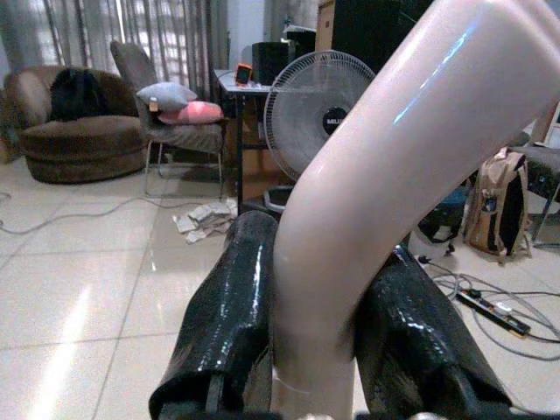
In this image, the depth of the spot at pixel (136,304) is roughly 46.0 inches.
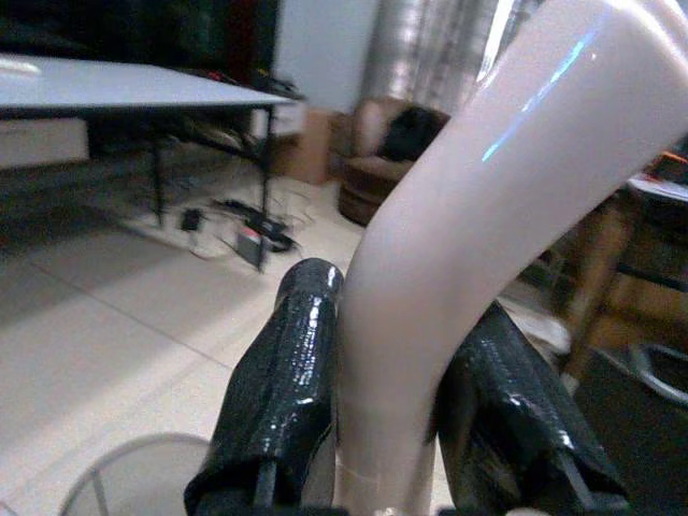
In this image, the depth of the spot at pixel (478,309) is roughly 2.6 inches.
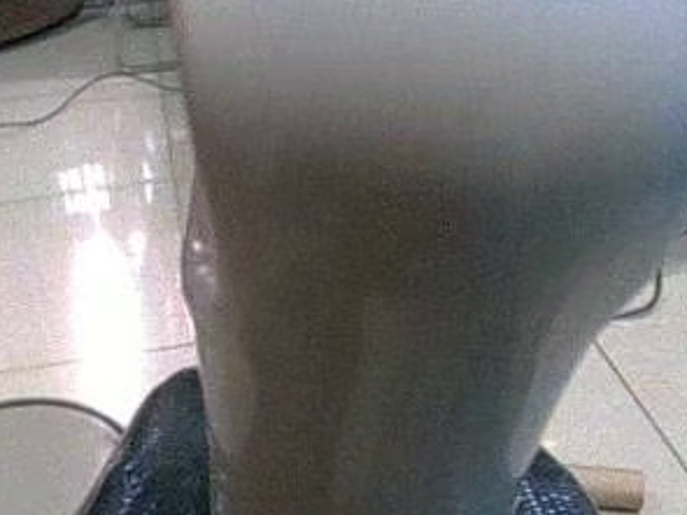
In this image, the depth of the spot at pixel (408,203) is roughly 2.3 inches.
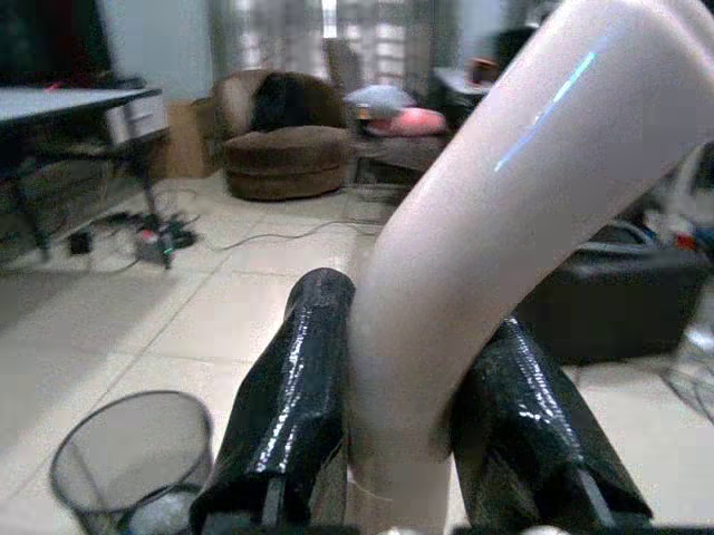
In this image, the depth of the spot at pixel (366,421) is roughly 2.9 inches.
